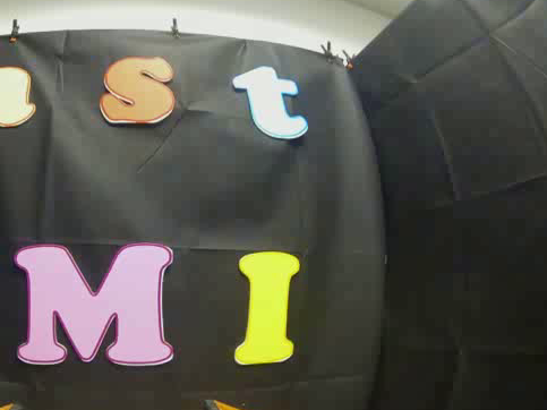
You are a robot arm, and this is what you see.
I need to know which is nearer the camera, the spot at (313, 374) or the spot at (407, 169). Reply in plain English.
Between the spot at (313, 374) and the spot at (407, 169), the one more in the foreground is the spot at (313, 374).

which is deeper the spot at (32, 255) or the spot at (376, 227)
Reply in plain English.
Between the spot at (32, 255) and the spot at (376, 227), the greater distance from the camera belongs to the spot at (376, 227).

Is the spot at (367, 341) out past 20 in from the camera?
Yes.

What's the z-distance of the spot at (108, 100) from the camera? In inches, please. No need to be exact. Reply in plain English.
Seen from the camera, the spot at (108, 100) lies at a depth of 30 in.

